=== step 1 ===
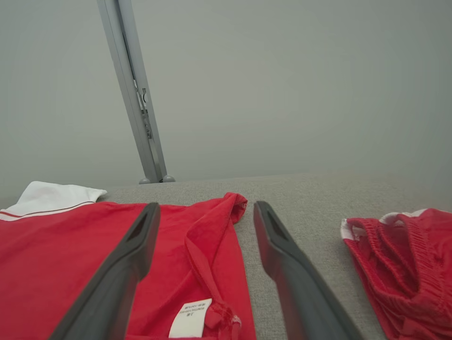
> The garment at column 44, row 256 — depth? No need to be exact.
242 millimeters
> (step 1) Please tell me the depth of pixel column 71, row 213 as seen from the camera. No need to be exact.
300 millimeters
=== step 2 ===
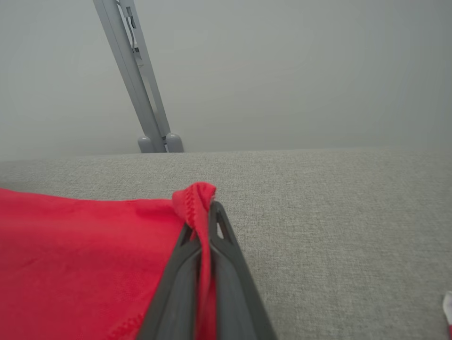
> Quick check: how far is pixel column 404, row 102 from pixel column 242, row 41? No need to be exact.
325 millimeters
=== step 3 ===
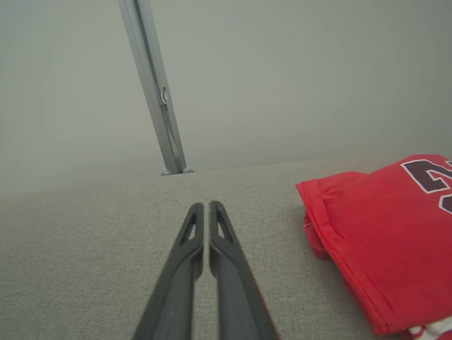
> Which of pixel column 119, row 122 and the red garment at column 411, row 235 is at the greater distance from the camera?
Pixel column 119, row 122
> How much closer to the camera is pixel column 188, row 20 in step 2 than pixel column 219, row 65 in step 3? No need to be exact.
206 millimeters
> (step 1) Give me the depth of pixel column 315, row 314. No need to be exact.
58 millimeters
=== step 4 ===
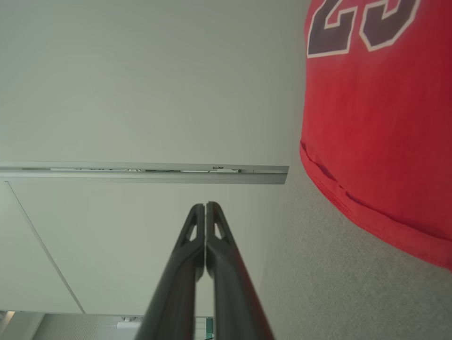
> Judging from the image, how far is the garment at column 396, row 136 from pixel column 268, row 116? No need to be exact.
583 millimeters
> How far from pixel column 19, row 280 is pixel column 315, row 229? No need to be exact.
1564 millimeters
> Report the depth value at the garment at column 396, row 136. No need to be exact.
142 millimeters
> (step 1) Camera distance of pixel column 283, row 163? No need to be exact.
712 millimeters
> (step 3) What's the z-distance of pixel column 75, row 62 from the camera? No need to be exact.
643 millimeters
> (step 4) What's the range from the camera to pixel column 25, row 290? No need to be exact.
1150 millimeters
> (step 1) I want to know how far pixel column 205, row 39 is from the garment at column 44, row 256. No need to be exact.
557 millimeters
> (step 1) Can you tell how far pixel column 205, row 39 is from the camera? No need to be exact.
578 millimeters
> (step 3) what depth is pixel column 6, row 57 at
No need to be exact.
634 millimeters
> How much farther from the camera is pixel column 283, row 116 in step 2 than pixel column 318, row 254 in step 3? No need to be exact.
279 millimeters
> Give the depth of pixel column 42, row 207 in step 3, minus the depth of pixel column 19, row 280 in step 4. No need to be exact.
-679 millimeters
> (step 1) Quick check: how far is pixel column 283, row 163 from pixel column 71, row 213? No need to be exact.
568 millimeters
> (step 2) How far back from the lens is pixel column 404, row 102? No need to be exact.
467 millimeters
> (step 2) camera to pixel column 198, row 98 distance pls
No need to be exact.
532 millimeters
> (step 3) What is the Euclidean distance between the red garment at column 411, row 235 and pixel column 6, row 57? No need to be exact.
1001 millimeters
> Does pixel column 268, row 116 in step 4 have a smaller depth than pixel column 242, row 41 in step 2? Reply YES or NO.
NO
